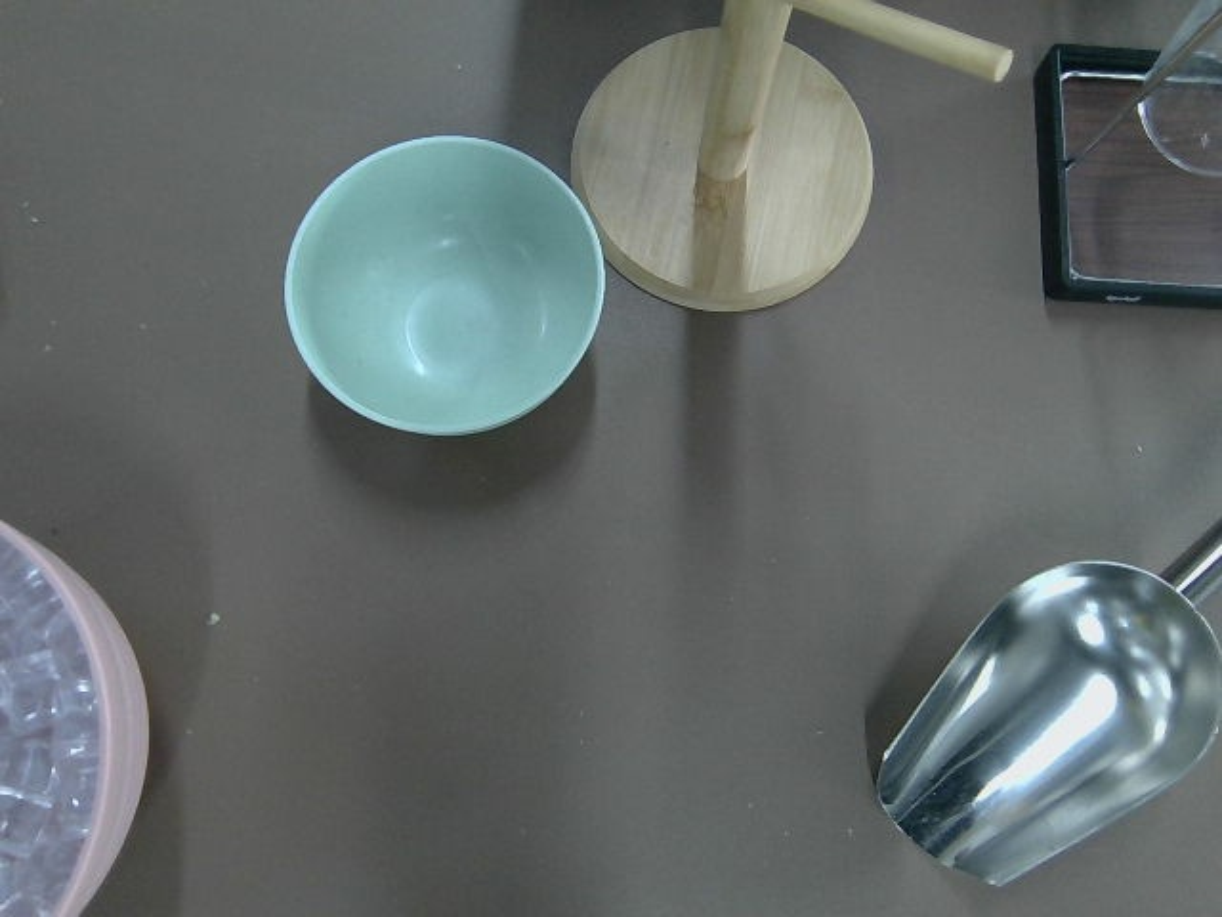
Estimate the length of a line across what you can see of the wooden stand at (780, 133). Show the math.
Actual span ≈ 13.3 cm
Edges: (670, 37), (866, 207)
Apparent span = √((866 - 670)² + (207 - 37)²) = 259 px
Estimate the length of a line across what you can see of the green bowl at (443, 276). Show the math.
Actual span ≈ 13.3 cm
Edges: (285, 286), (602, 286)
Apparent span = 602 - 285 = 317 px
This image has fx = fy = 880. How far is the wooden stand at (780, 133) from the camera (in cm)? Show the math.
Depth = focal length · actual span / apparent span = 880 · 13.3 / 259 = 45.2 cm
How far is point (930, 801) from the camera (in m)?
0.371
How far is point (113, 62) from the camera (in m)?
0.455
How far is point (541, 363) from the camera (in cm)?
39.4
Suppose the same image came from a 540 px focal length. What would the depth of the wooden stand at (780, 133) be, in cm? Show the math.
Depth = focal length · actual span / apparent span = 540 · 13.3 / 259 = 27.7 cm
